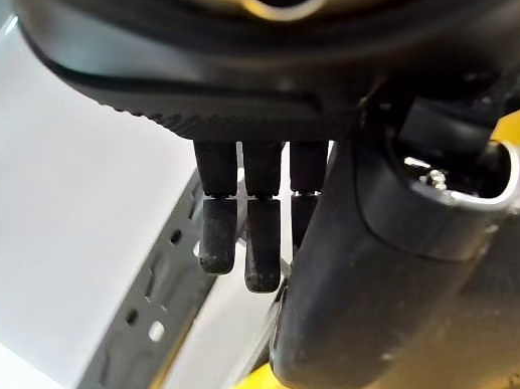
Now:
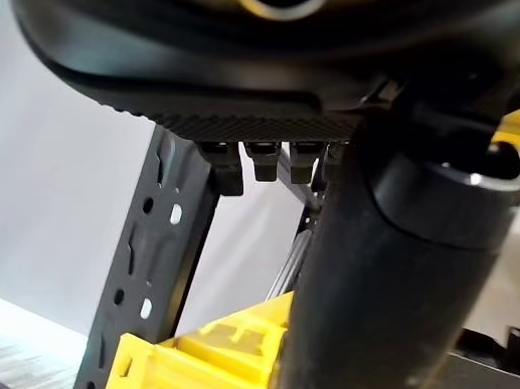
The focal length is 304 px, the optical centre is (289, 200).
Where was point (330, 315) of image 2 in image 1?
on the gripper
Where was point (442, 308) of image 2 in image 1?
on the gripper
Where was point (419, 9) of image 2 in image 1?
on the gripper
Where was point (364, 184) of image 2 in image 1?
on the gripper
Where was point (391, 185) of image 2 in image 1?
on the gripper
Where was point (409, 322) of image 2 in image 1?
on the gripper
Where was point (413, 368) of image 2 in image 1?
on the gripper
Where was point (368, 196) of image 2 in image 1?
on the gripper
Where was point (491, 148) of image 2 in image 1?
on the gripper
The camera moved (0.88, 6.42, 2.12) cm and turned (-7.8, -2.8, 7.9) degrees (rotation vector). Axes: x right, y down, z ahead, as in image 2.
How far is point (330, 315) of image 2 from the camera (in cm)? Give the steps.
Same point in image 1: it moves with the camera, so can't triangulate
Estimated depth ≈ 7.1 cm
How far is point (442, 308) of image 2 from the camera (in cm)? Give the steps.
Same point in image 1: it moves with the camera, so can't triangulate
Estimated depth ≈ 6.3 cm
